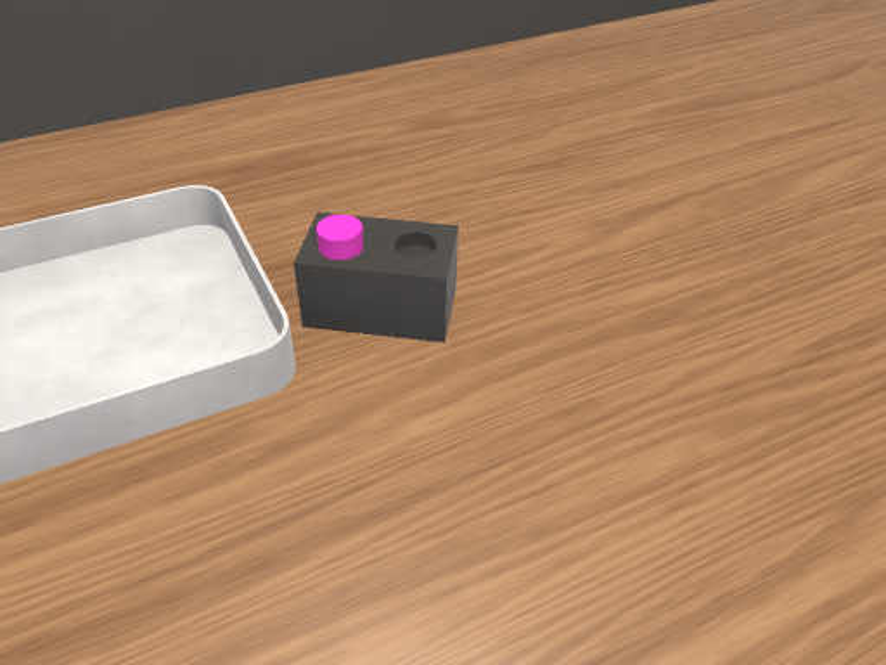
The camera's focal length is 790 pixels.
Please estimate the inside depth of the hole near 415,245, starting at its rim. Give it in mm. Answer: 9
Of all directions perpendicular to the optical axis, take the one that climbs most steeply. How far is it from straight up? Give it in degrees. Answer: 42
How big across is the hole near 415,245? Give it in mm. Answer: 24
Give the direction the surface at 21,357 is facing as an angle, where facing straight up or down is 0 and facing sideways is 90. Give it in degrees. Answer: 0
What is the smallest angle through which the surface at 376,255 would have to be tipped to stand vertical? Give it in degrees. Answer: 90
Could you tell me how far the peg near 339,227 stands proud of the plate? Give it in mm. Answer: 12
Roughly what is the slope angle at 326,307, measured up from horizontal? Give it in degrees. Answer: 90
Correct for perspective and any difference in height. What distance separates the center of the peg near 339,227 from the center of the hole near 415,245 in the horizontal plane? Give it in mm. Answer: 40
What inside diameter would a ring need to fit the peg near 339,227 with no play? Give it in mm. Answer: 24
